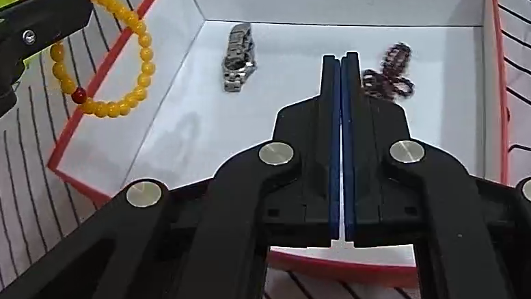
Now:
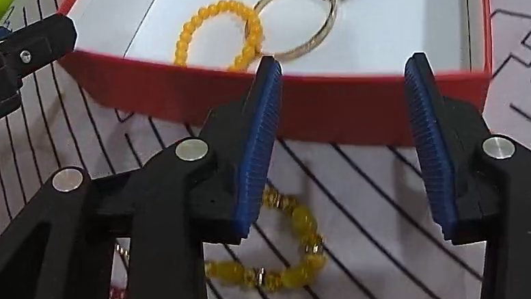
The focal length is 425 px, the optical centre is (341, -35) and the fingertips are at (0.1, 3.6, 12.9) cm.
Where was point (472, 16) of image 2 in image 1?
[488, 152]
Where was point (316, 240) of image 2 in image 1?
out of view
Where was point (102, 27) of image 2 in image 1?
[106, 140]
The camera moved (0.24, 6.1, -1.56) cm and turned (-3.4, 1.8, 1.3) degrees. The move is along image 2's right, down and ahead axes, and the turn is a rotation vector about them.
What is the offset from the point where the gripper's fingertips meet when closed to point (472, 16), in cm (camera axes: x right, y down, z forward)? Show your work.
In image 1: (488, 152)
Lens distortion: too large to triangulate
Depth ~ 20.7 cm
Right of the camera ~ 6.6 cm
Down from the camera ~ 2.6 cm
From the fingertips = (right, down, depth) - fingertips = (6.6, 2.6, 20.7) - (0.1, 3.6, 12.9) = (6.5, -1.0, 7.8) cm
Between the fingers? no
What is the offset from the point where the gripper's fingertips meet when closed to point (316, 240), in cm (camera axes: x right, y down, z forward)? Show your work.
In image 1: out of view, so can't triangulate
Depth ~ 15.7 cm
Right of the camera ~ -1.1 cm
Down from the camera ~ 12.0 cm
From the fingertips = (right, down, depth) - fingertips = (-1.1, 12.0, 15.7) - (0.1, 3.6, 12.9) = (-1.2, 8.4, 2.8) cm
Between the fingers? no
